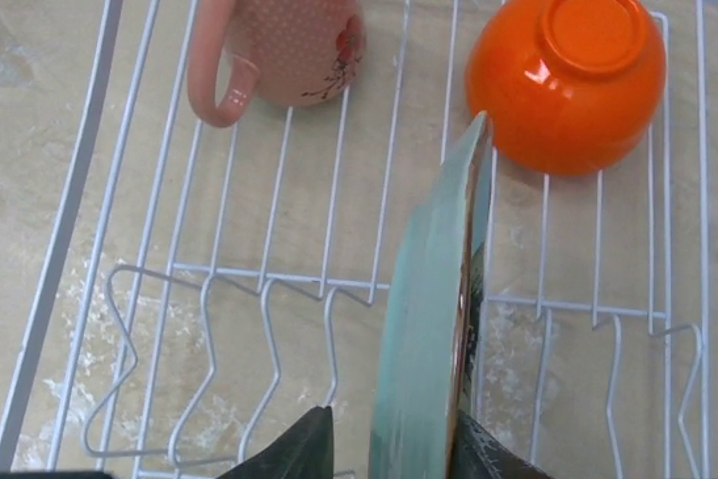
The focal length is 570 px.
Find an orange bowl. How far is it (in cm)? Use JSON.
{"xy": [566, 61], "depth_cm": 27.4}
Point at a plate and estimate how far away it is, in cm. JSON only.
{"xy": [431, 320], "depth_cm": 13.0}
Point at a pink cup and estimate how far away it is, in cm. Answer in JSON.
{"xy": [281, 12], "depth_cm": 26.0}
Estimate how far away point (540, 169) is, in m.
0.322
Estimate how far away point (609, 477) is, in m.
0.312
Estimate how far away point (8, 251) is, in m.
0.333
